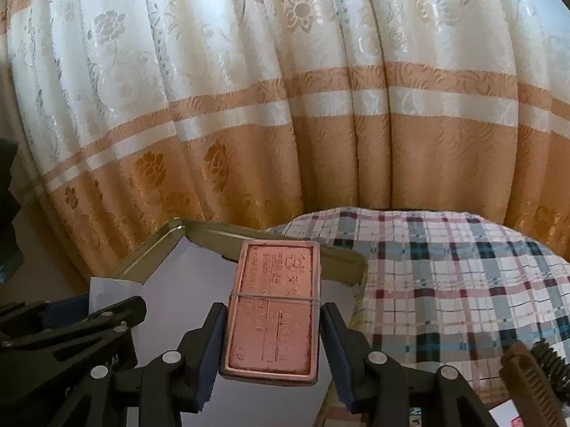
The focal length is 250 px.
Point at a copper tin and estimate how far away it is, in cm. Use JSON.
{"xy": [272, 337], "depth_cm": 10.3}
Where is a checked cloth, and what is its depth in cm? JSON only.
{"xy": [457, 286], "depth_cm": 18.2}
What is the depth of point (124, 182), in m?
0.452
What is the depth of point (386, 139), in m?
0.283
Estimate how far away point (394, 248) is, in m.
0.237
